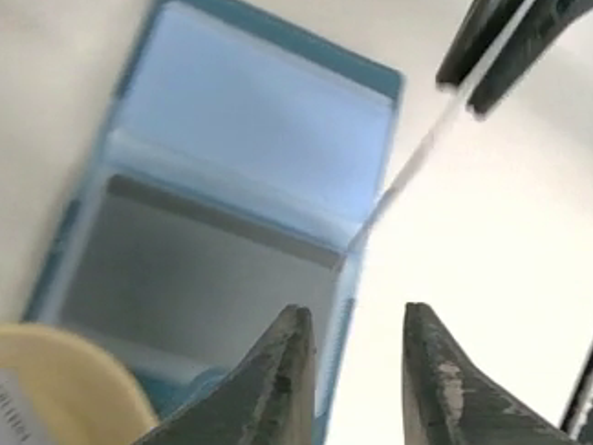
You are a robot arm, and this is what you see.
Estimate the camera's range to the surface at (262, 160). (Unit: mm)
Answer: 285 mm.
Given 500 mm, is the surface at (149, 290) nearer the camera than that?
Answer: Yes.
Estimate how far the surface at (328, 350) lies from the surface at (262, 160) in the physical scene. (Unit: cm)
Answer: 7.1 cm.
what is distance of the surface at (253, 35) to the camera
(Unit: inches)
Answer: 12.0 in.
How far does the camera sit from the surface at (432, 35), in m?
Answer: 0.347 m.
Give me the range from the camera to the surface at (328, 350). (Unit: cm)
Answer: 27.4 cm.
